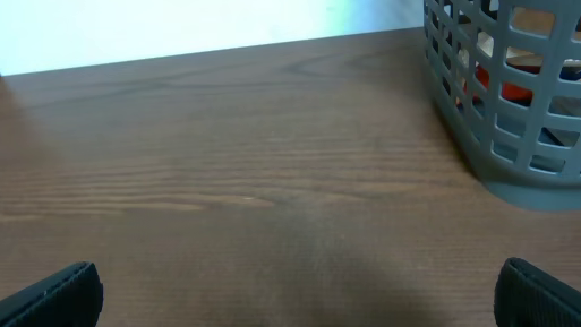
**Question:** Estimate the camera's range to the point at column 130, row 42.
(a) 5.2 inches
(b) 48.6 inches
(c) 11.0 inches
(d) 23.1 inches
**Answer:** d

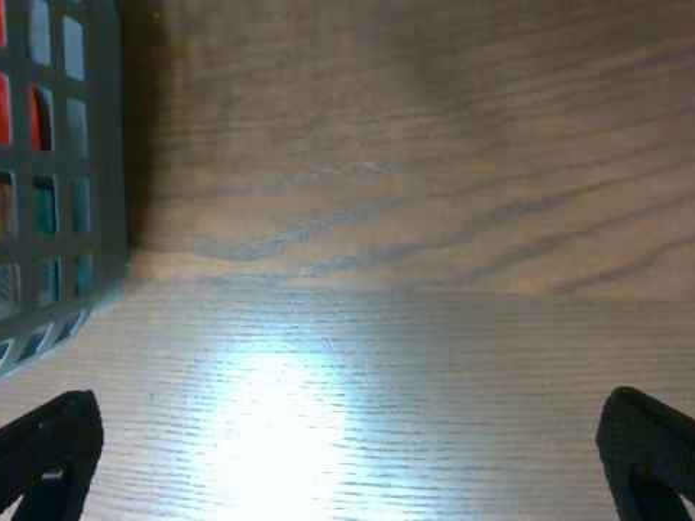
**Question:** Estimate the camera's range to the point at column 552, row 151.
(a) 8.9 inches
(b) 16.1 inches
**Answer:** a

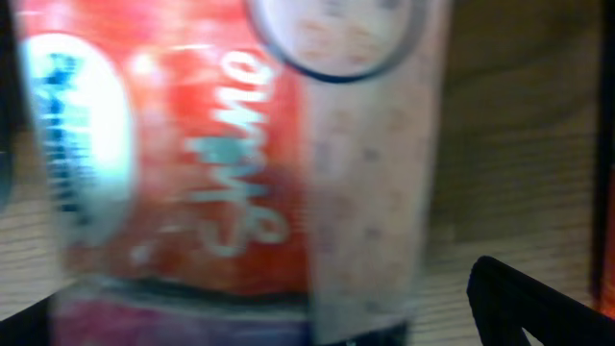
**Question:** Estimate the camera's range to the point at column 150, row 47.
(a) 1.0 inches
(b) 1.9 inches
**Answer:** b

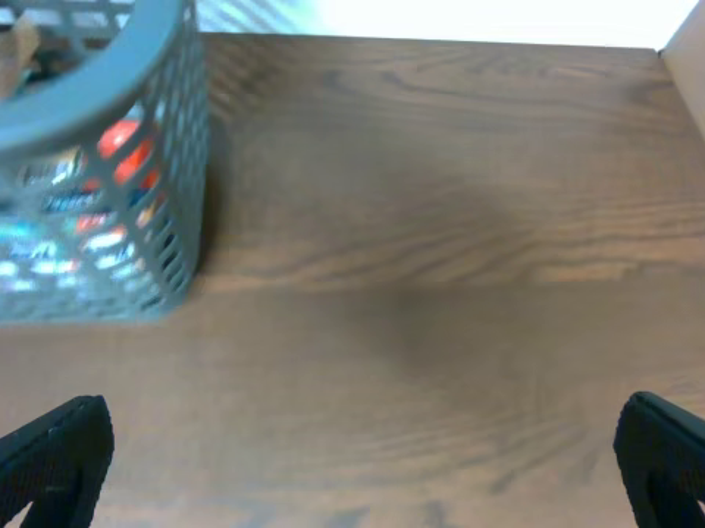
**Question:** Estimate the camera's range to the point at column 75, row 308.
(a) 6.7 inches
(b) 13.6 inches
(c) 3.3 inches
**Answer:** b

